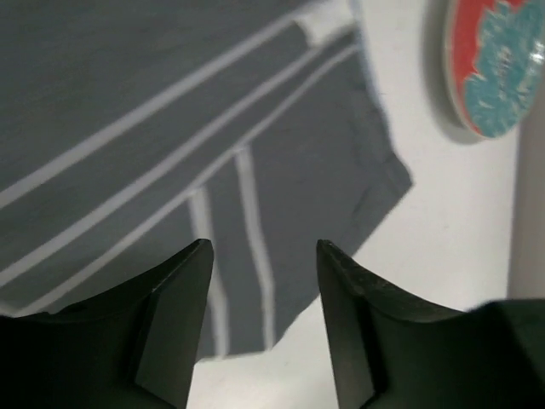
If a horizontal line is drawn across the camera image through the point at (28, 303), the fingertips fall above it.
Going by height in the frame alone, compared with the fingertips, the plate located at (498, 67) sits higher.
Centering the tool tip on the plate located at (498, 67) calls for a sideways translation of 28.2 cm to the right.
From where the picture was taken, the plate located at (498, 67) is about 40.5 cm away.
